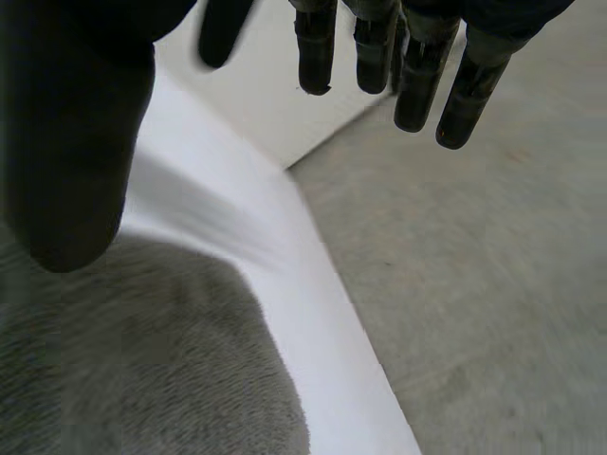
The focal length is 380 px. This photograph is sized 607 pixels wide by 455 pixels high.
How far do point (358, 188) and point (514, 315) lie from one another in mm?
393

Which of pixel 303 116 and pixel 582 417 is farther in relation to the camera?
pixel 303 116

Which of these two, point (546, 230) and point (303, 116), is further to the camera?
point (303, 116)

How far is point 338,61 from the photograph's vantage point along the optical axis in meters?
0.762

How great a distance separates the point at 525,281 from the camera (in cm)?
60.1

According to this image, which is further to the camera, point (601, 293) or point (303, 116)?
point (303, 116)

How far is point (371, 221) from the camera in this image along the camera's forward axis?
789mm

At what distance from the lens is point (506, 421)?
0.550 metres

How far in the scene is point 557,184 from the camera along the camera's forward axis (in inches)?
24.66

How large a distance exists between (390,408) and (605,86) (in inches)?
25.92

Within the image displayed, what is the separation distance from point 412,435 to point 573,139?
0.569 metres

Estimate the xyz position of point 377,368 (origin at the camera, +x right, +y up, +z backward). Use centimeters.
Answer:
(13.4, -25.1, -65.0)

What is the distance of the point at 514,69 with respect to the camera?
0.738 meters

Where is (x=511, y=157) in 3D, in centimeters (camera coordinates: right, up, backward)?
(38.9, 12.2, -68.2)

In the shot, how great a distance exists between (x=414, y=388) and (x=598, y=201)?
0.422 metres

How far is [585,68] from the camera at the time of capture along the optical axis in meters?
0.668

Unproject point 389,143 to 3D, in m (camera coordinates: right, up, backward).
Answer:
(0.199, 0.181, -0.835)

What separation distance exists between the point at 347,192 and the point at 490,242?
31.7 cm

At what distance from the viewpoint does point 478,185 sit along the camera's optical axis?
696 mm

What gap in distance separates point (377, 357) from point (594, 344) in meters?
0.325

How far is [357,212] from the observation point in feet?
2.675
